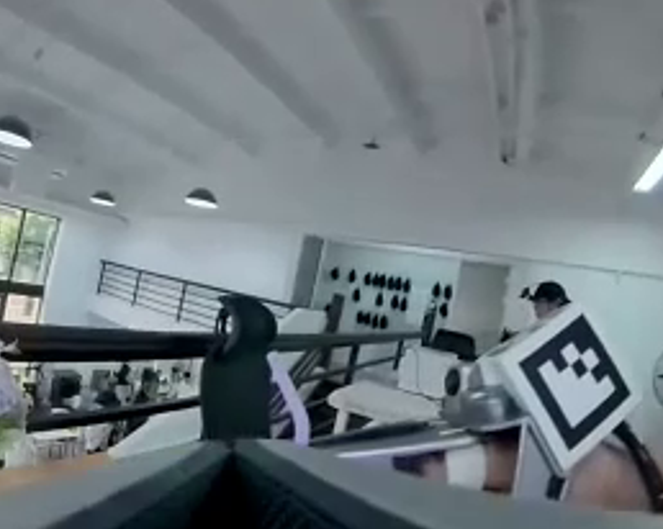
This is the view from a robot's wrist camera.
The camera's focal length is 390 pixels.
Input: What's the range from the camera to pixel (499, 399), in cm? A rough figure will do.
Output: 20
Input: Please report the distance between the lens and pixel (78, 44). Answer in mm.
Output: 3429
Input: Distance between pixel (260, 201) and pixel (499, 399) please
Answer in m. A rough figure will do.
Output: 6.49
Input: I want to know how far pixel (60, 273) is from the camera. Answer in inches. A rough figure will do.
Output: 242
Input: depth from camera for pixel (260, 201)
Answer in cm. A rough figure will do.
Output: 646
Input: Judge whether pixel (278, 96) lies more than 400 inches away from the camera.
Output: no
